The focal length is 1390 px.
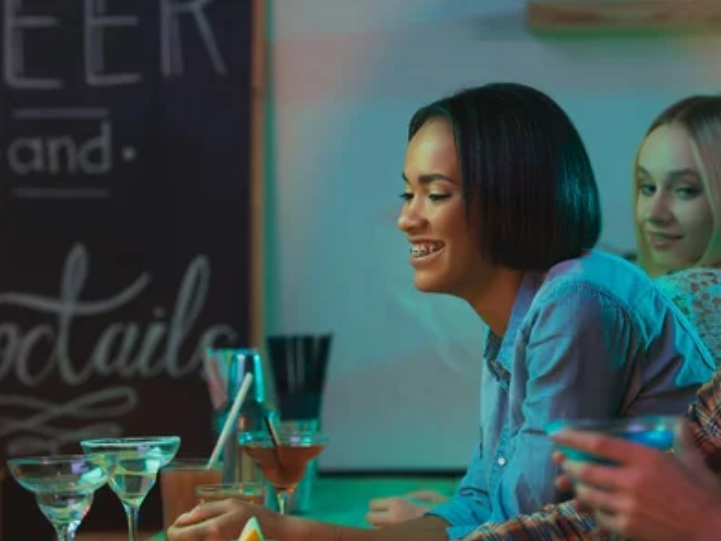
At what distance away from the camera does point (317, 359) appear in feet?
10.8

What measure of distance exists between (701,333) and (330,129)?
5.19ft

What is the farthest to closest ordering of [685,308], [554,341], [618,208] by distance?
[618,208], [685,308], [554,341]

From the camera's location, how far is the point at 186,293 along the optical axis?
4130 millimetres

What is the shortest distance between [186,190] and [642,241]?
1.38 meters

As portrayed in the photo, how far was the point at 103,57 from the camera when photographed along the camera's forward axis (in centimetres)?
419

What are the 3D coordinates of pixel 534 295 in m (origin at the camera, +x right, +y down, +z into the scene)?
(0.32, 0.05, 2.51)

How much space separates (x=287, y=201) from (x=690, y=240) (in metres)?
1.27

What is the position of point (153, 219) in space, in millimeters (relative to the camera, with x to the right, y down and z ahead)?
(-616, -151, 4154)

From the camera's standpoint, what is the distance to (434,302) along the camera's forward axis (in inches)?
162

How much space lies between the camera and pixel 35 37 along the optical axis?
13.8ft

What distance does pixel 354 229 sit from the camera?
4117 mm

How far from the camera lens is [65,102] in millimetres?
4197

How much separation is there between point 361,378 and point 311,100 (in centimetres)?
84

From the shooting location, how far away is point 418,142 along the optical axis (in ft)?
8.50

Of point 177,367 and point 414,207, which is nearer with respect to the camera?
point 414,207

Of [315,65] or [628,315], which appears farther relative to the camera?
[315,65]

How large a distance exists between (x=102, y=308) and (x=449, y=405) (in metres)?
1.08

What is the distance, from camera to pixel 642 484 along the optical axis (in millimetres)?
1378

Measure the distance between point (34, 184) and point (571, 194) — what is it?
7.18 feet

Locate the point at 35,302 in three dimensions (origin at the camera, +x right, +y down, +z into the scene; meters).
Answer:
(-0.97, 0.10, 4.19)

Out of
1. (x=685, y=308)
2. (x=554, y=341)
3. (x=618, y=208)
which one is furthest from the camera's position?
(x=618, y=208)

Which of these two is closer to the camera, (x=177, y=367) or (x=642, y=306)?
(x=642, y=306)
